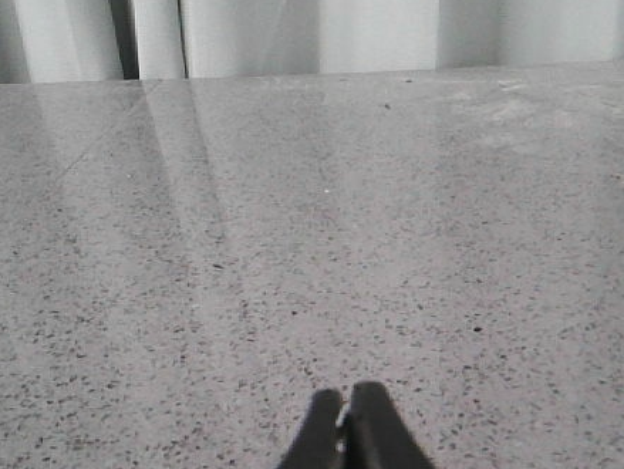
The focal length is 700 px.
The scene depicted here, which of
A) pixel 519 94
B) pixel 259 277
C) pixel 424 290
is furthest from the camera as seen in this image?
pixel 519 94

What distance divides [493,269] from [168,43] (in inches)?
17.41

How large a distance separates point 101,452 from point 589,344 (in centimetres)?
17.5

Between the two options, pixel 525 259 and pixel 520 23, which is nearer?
pixel 525 259

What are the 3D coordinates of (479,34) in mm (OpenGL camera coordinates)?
(154, 183, -640)

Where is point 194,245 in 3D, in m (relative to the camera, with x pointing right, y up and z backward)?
(-0.059, -0.005, -0.353)

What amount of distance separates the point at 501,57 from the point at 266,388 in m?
0.49

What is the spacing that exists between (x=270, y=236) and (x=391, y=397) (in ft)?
0.46

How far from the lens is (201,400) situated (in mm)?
245

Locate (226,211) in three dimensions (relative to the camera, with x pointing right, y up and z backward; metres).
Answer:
(-0.047, 0.013, -0.388)

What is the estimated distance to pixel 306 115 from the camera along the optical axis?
0.54 metres

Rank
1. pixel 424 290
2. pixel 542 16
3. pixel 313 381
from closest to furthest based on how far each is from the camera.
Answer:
pixel 313 381
pixel 424 290
pixel 542 16

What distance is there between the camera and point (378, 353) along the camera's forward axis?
26.2cm

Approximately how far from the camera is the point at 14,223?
391 millimetres

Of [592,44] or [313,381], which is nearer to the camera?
[313,381]

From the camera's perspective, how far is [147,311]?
0.30 m

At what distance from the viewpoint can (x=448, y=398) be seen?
9.29 inches

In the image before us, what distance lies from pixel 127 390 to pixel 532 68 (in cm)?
49.3

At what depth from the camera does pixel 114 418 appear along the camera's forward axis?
0.789ft

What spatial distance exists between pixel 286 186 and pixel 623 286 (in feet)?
0.65

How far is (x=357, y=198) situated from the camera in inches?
15.45

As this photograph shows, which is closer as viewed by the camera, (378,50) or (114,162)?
(114,162)

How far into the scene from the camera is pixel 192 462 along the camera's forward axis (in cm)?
21.9
